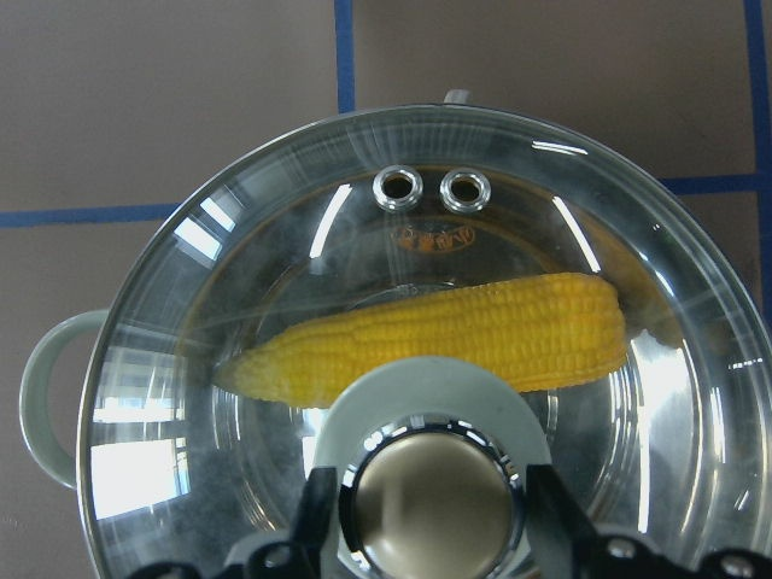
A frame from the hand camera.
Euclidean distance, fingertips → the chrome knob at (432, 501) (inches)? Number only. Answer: 0.8
